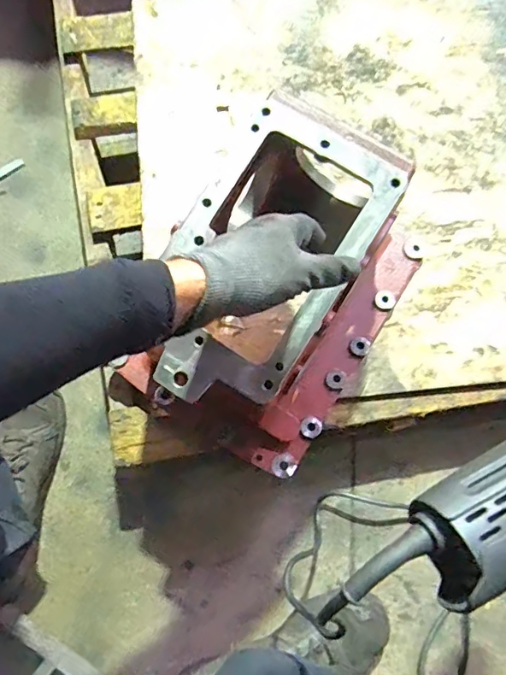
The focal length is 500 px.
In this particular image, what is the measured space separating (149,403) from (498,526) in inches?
18.66

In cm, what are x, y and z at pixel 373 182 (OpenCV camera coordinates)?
(11.4, -14.7, 47.0)

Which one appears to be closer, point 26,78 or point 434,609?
point 434,609

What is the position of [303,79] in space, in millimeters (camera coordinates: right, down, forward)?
(79, -406, 782)

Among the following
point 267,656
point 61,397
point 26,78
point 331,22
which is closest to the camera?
point 267,656

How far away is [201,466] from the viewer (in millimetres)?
716

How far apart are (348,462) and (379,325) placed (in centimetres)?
20.4

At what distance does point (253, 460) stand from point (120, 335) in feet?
1.096

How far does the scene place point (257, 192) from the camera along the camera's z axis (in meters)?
0.617

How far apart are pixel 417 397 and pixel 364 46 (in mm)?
567

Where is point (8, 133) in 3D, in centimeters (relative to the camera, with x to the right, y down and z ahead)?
(-43.7, -36.5, 88.9)

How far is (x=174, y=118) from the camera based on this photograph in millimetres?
757

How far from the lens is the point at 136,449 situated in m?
0.631

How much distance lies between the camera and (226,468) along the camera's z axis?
715mm

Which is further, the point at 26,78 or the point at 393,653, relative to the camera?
the point at 26,78

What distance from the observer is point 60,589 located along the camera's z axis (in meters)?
0.677

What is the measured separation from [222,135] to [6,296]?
1.846 ft

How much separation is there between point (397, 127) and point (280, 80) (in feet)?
0.650

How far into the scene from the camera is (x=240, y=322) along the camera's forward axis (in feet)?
2.212

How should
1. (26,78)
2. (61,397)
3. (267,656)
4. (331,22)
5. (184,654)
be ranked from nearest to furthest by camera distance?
1. (267,656)
2. (184,654)
3. (61,397)
4. (331,22)
5. (26,78)

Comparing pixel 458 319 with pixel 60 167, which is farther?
pixel 60 167

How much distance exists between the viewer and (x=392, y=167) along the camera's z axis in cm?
47.2

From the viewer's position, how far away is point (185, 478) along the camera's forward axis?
71.3 cm
